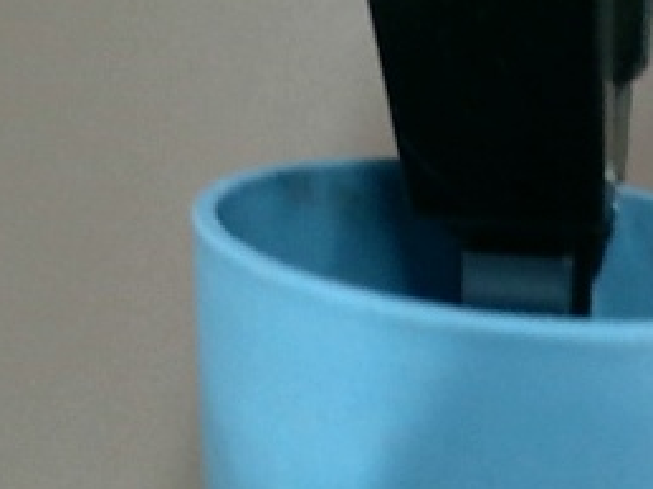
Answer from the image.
I need to know which of point (547, 221) and point (310, 145) is farther from the camera. Tell me briefly. Point (310, 145), I'd say.
I need to know which of point (8, 391) and point (418, 406) is farther from the camera. Tell me briefly. Point (8, 391), I'd say.
Quick check: how far is point (310, 145) from point (325, 125), in m? Tell me briefly. Straight line: 0.014 m.
Distance, point (547, 221) to point (8, 391), in m? Answer in a sentence. I'd say 0.406 m.
